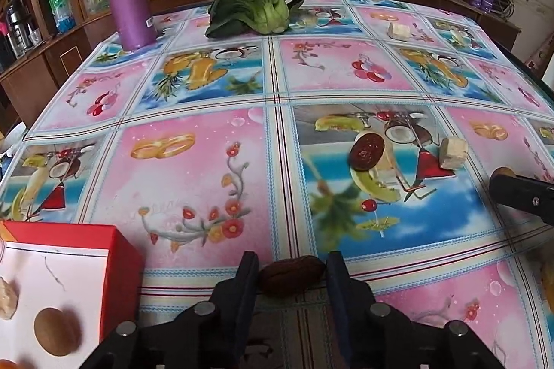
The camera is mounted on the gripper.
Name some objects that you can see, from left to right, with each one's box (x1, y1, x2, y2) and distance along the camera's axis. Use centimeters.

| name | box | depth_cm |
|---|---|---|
| brown round nut | [258, 256, 326, 298] | 11.3 |
| brown round nut | [349, 133, 385, 172] | 15.8 |
| white cube | [388, 22, 411, 41] | 30.2 |
| white cube | [439, 138, 469, 170] | 15.2 |

